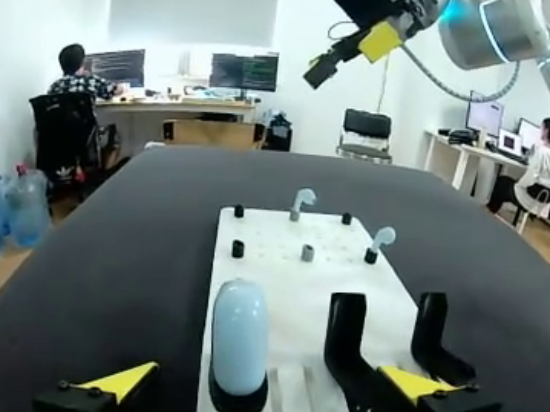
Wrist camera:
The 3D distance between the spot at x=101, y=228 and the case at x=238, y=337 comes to 25.2 cm.
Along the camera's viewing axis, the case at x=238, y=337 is 12.0 cm out.
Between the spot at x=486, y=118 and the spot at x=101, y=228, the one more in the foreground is the spot at x=101, y=228.
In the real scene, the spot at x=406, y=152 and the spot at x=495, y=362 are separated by 297.4 cm, point to point.
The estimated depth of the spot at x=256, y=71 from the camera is 247.2 cm.
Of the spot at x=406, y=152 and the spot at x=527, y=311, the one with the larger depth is the spot at x=406, y=152.
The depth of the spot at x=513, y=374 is 16.8 cm.
